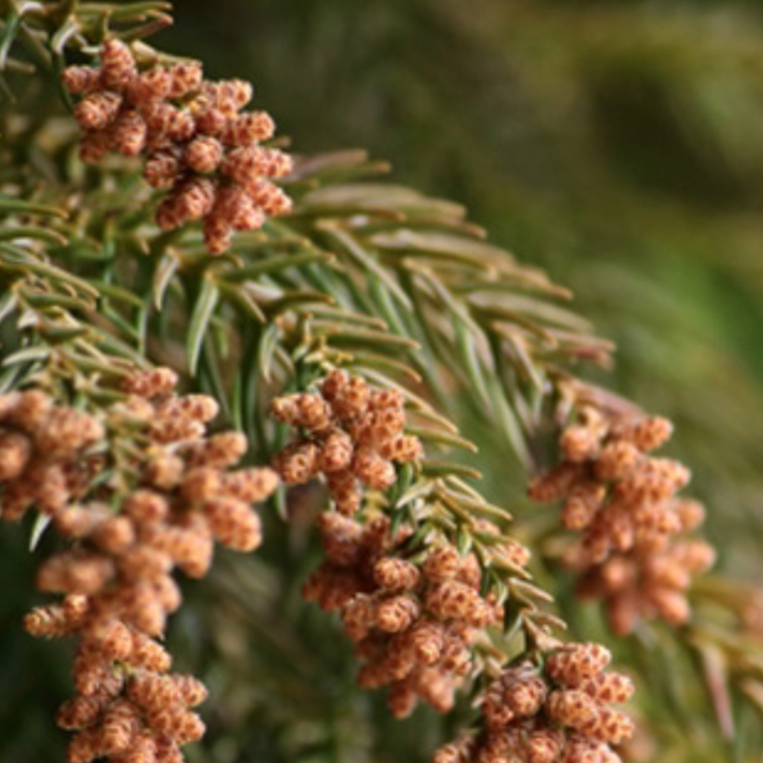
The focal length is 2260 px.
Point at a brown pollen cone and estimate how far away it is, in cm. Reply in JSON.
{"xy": [183, 141], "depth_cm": 21.9}
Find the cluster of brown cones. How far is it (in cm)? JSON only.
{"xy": [102, 507], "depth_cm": 20.2}
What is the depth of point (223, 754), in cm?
28.9
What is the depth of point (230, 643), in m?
0.290
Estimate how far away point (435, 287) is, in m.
0.252
